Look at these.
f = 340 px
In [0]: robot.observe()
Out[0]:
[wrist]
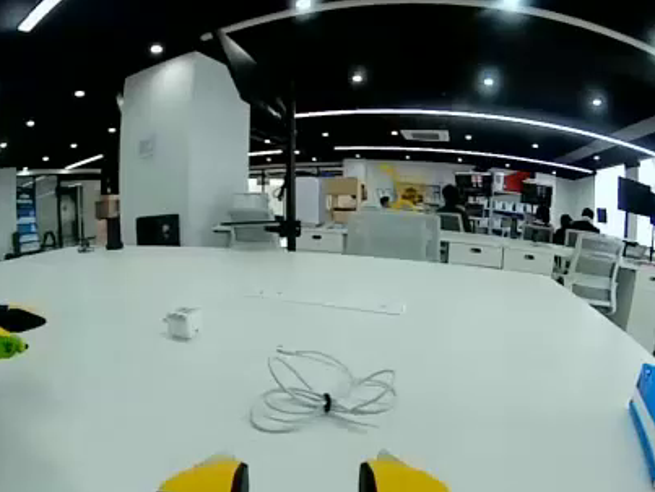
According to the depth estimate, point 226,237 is 3.05 meters from the camera.
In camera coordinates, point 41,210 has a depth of 4.55 meters.
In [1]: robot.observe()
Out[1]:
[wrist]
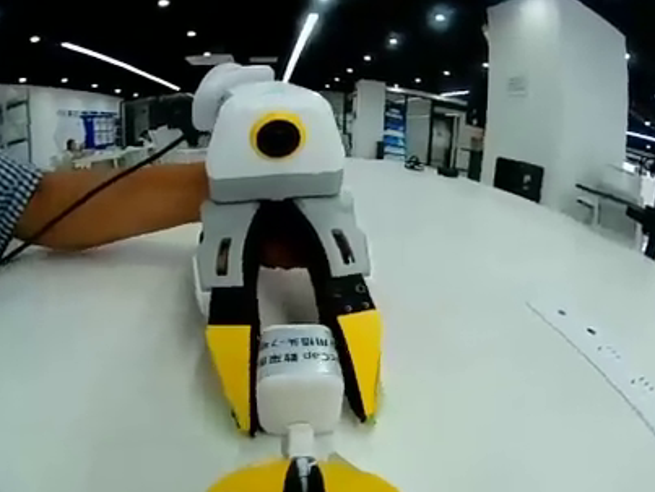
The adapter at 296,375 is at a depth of 0.13 meters.
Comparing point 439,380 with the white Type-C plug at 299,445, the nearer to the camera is the white Type-C plug at 299,445.
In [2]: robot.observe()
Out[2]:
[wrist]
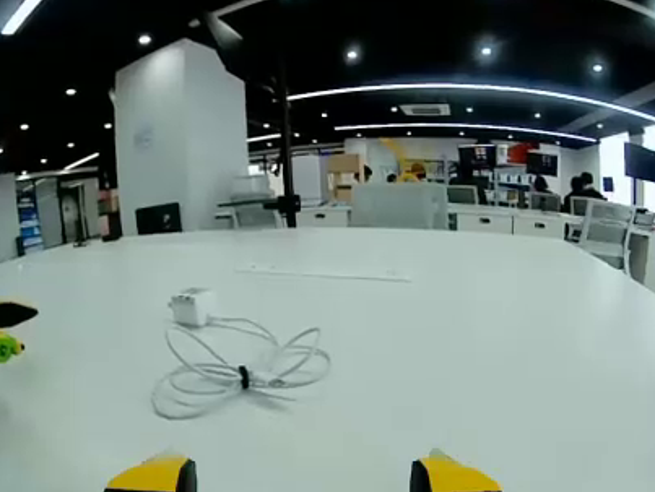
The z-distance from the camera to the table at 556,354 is 0.24 meters.
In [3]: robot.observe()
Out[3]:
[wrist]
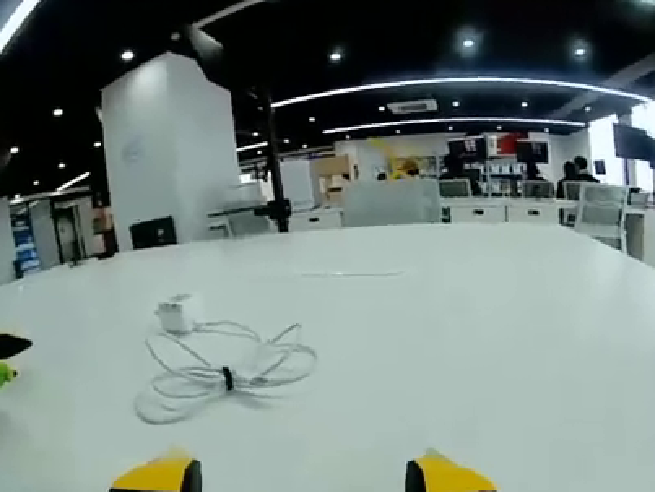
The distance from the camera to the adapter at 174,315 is 0.32 meters.
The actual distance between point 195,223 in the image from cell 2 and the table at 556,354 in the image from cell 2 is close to 2.96 meters.
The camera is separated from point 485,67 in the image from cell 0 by 3.38 meters.
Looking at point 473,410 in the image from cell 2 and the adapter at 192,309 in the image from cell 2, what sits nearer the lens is point 473,410 in the image from cell 2.
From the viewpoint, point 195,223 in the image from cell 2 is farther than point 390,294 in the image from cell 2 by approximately 2.43 meters.
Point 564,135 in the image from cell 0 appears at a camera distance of 4.74 meters.
